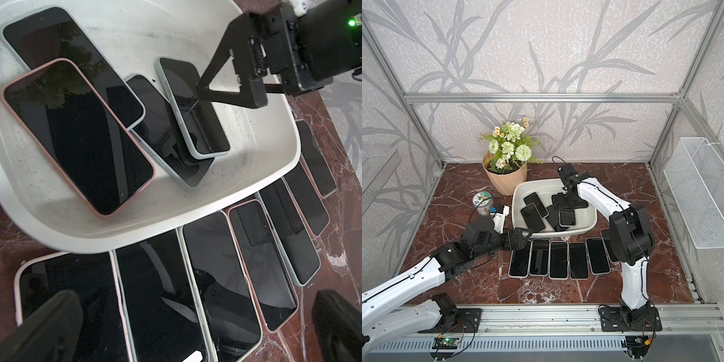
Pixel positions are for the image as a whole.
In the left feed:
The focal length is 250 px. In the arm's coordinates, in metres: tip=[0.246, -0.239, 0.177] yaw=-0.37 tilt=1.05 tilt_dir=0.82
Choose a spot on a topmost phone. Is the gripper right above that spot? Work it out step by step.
Topmost phone: pixel (194, 113)
Going straight down, the gripper lands at: (97, 299)
Offset right in the picture ≈ 0.088 m
Offset up in the picture ≈ 0.212 m
Picture right, in the arm's axes = (cos(yaw), sin(yaw)) = (cos(-0.37), sin(-0.37)) = (0.932, -0.362)
Picture up, in the arm's axes = (-sin(yaw), cos(yaw)) = (0.362, 0.932)
Move = offset right × picture right + offset up × picture up = 0.088 × (0.932, -0.362) + 0.212 × (0.362, 0.932) = (0.159, 0.166) m
Goal = tip + move = (0.246, -0.239) + (0.159, 0.166) = (0.405, -0.073) m
Length of the move = √(0.159² + 0.166²) = 0.230 m
Lined up (within 0.02 m)? 0.230 ≥ 0.02, so no
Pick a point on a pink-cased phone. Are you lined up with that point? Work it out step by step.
Pink-cased phone: pixel (77, 134)
Going straight down, the gripper lands at: (97, 299)
Offset right in the picture ≈ -0.044 m
Offset up in the picture ≈ 0.134 m
Picture right, in the arm's axes = (cos(yaw), sin(yaw)) = (cos(-0.37), sin(-0.37)) = (0.932, -0.362)
Picture up, in the arm's axes = (-sin(yaw), cos(yaw)) = (0.362, 0.932)
Move = offset right × picture right + offset up × picture up = -0.044 × (0.932, -0.362) + 0.134 × (0.362, 0.932) = (0.007, 0.141) m
Goal = tip + move = (0.246, -0.239) + (0.007, 0.141) = (0.253, -0.098) m
Length of the move = √(0.007² + 0.141²) = 0.141 m
Lined up (within 0.02 m)? 0.141 ≥ 0.02, so no
